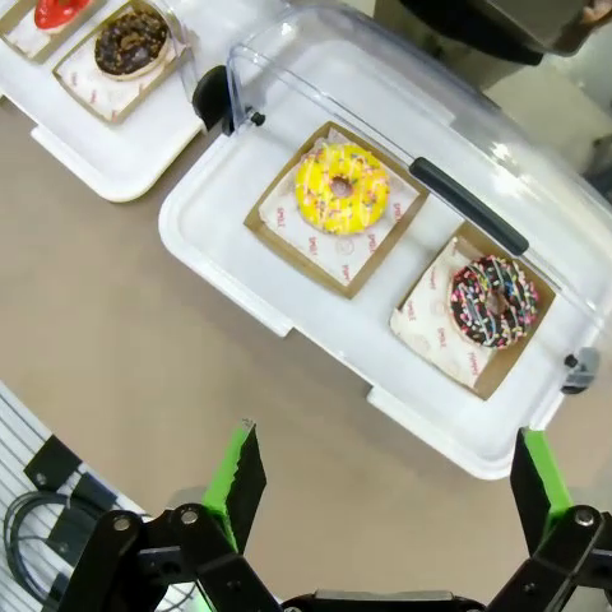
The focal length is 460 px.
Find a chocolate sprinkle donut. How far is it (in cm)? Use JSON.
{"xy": [130, 43], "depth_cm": 41.8}
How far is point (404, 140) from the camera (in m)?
0.295
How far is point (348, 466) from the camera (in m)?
0.459
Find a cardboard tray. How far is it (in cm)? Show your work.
Location: (276, 242)
Endpoints: (284, 168), (390, 249)
Apparent span = √((390 - 284)² + (249 - 168)²) = 133 px
Real span ≈ 13.5 cm
Depth = focal length × real span / apparent span = 460 × 13.5 / 133 = 46.7 cm
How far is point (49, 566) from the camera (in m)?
0.516
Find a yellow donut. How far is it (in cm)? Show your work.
Location: (343, 188)
Endpoints: (296, 188), (389, 188)
Apparent span = 389 - 296 = 93 px
Real span ≈ 9.2 cm
Depth = focal length × real span / apparent span = 460 × 9.2 / 93 = 45.5 cm
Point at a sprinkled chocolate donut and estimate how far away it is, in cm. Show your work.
Location: (490, 279)
Endpoints: (468, 266), (519, 338)
Apparent span = √((519 - 468)² + (338 - 266)²) = 88 px
Real span ≈ 8.9 cm
Depth = focal length × real span / apparent span = 460 × 8.9 / 88 = 46.5 cm
